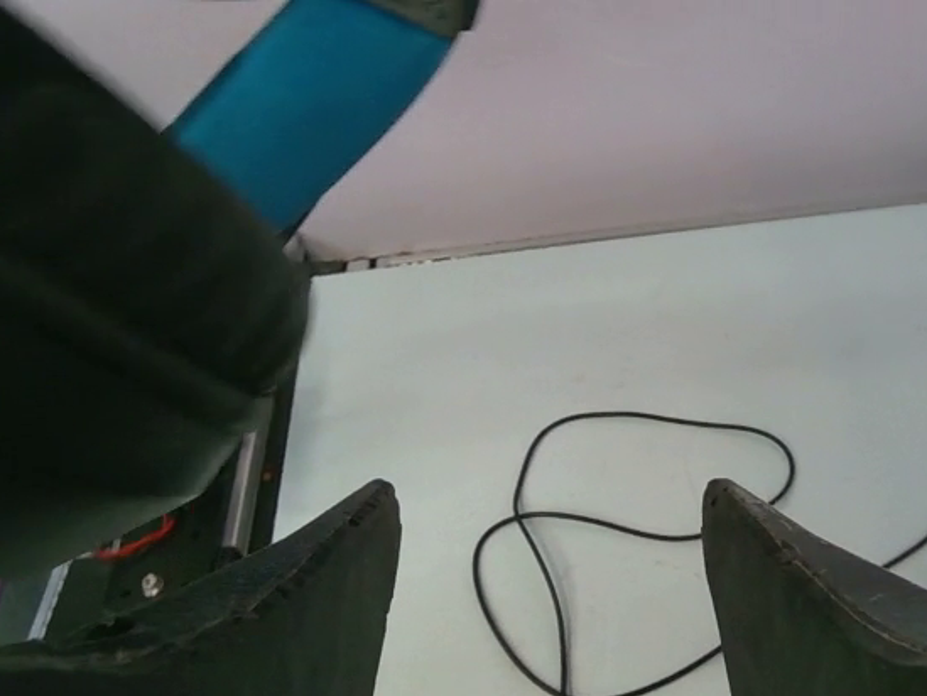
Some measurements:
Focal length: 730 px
**Question:** State the distance between the gripper fingertips and the blue padding located at 319,85. Give it in mm. Return JSON.
**Answer:** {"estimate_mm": 136}

